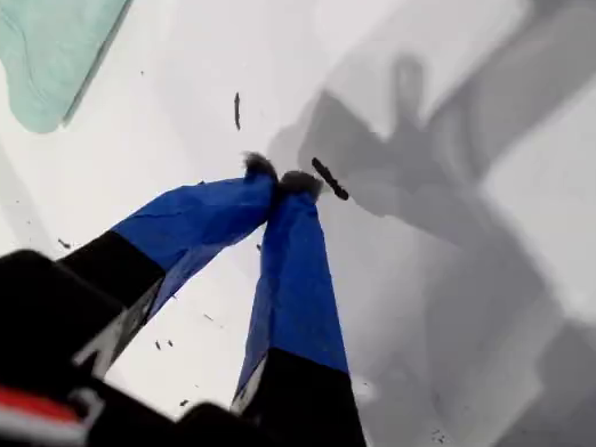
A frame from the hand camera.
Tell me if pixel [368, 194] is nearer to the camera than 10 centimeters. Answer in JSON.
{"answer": false}

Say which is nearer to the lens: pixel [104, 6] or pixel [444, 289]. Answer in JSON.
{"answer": "pixel [444, 289]"}

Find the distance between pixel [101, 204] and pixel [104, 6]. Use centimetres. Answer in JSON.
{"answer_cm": 8.9}

